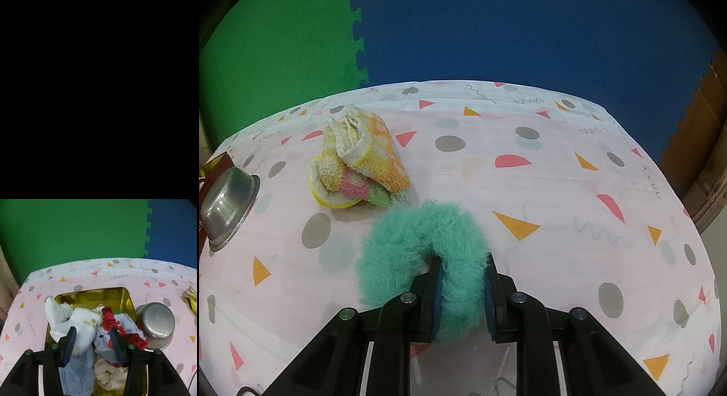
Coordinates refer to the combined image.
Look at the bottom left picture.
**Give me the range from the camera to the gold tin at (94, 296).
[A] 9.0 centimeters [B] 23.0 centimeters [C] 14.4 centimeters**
B

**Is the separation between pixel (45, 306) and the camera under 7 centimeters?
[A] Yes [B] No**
B

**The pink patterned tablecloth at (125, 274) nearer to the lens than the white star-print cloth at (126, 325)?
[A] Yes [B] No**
B

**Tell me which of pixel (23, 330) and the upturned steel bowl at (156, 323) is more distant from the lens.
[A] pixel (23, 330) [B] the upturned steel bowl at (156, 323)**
A

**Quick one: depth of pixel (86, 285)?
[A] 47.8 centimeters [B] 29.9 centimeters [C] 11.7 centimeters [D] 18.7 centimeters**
B

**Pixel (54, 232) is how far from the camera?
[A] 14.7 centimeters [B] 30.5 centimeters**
B

